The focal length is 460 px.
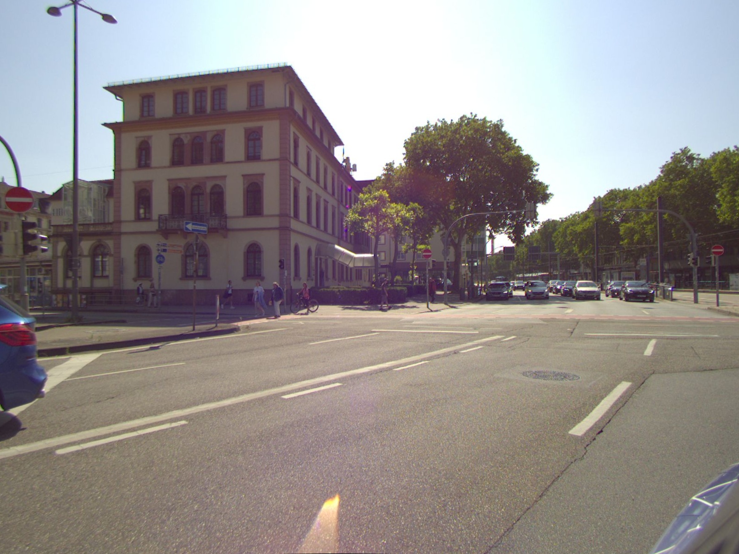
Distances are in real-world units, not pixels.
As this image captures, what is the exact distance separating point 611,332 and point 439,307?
1498 centimetres

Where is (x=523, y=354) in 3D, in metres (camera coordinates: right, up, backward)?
(3.00, -1.45, -9.22)

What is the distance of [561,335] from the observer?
41.0 feet

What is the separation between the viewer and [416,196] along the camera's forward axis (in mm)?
45744

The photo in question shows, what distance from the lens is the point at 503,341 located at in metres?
11.1

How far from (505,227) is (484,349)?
137 feet

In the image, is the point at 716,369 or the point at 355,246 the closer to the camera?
the point at 716,369

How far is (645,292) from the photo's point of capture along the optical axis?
33438mm

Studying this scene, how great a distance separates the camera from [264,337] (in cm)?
1255

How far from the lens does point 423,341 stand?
11425 mm

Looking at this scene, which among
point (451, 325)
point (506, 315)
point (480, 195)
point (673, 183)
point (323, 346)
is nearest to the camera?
point (323, 346)

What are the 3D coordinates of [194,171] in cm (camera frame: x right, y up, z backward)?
(-1254, 725, -3197)

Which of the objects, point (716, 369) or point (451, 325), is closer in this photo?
point (716, 369)

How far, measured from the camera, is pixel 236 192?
103ft

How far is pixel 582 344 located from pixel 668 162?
76.3 meters

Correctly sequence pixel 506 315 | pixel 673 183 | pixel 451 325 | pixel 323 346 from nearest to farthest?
pixel 323 346
pixel 451 325
pixel 506 315
pixel 673 183

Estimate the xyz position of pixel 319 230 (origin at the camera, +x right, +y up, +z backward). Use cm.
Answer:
(-441, 390, -3957)

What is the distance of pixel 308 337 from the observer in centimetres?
1263

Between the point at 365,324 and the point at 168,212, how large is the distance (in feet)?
73.3

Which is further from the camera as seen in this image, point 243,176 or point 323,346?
point 243,176

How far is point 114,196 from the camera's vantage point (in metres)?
32.9

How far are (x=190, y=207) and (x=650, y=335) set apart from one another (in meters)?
29.1

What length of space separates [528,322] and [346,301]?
16.4 m
